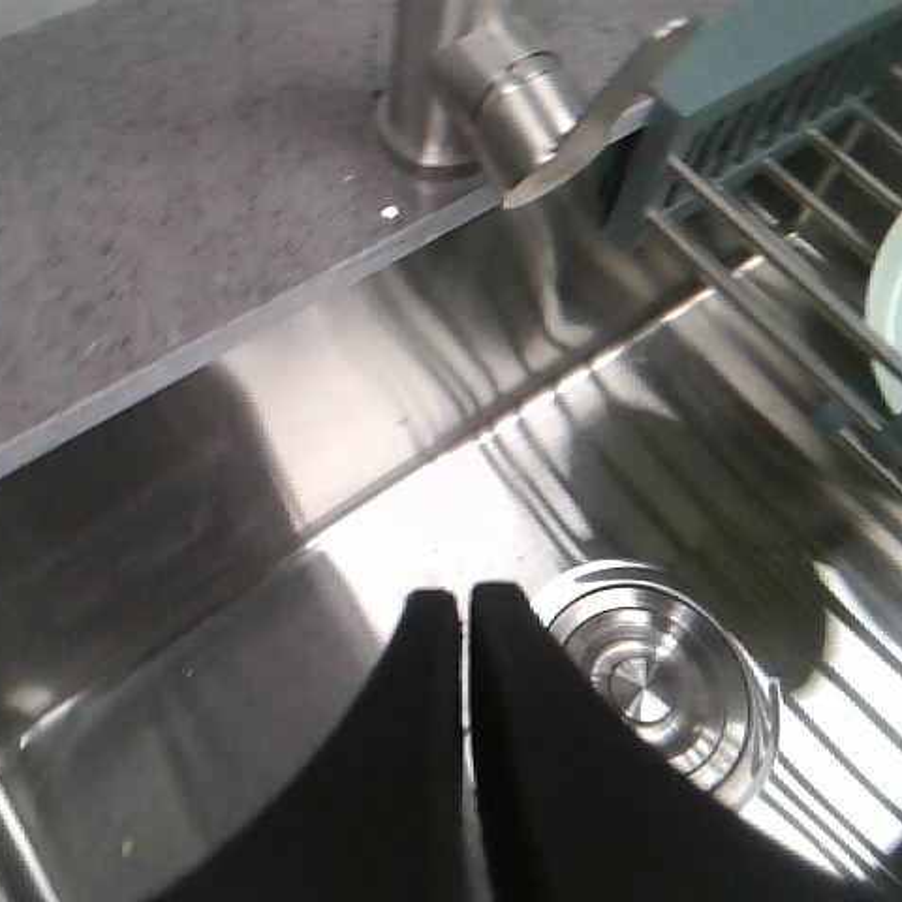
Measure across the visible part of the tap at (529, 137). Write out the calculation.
Actual size ≈ 5.4 cm
Edges: (523, 203), (540, 37)
Size in the image = √((540 − 523)² + (203 − 37)²) = 167 px
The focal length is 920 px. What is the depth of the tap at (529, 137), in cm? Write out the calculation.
Depth = focal length × actual size / size in the image = 920 × 5.4 / 167 = 29.7 cm
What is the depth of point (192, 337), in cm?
32.3
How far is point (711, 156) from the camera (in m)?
0.413
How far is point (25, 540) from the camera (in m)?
0.327
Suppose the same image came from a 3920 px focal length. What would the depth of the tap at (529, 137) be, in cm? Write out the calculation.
Depth = focal length × actual size / size in the image = 3920 × 5.4 / 167 = 126.8 cm
